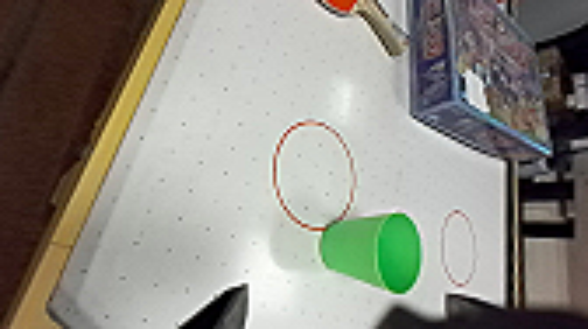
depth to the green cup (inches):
11.4
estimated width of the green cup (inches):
2.3
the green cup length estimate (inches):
3.9
